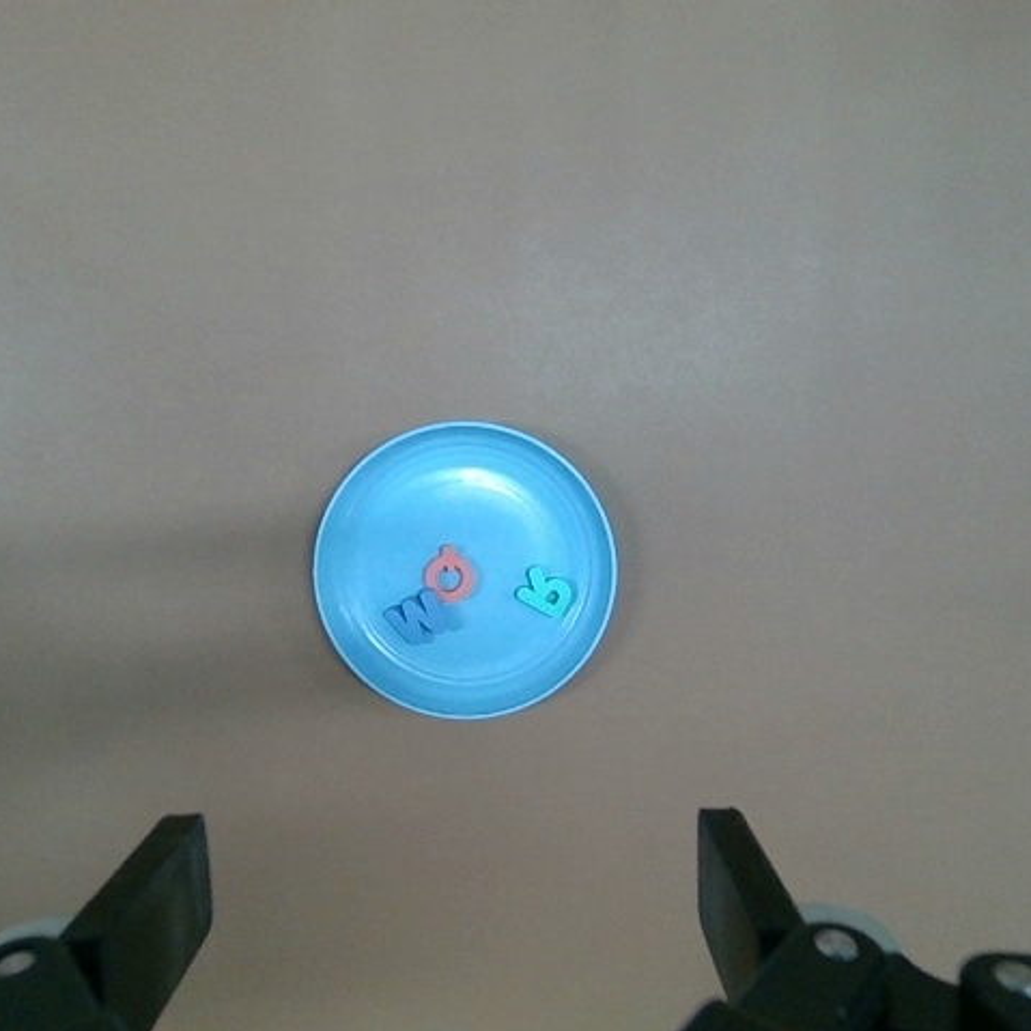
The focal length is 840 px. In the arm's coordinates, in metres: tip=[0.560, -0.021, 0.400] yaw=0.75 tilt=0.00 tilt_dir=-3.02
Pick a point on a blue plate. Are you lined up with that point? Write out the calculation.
Blue plate: pixel (465, 547)
Spot straight below the gripper: (490, 542)
Error right in the picture ~ -0.016 m
Error up in the picture ~ -0.003 m
Picture right, in the arm's axes = (cos(yaw), sin(yaw)) = (cos(0.75), sin(0.75)) = (0.732, 0.682)
Picture up, in the arm's axes = (-sin(yaw), cos(yaw)) = (-0.682, 0.732)
Move = error right * picture right + error up * picture up = -0.016 * (0.732, 0.682) + (-0.003) * (-0.682, 0.732) = (-0.010, -0.013) m
New position = tip + move = (0.560, -0.021) + (-0.010, -0.013) = (0.550, -0.034) m
Length of the move = sqrt((-0.010)**2 + (-0.013)**2) = 0.016 m
Lined up (within 0.02 m)? 0.016 < 0.02, so yes
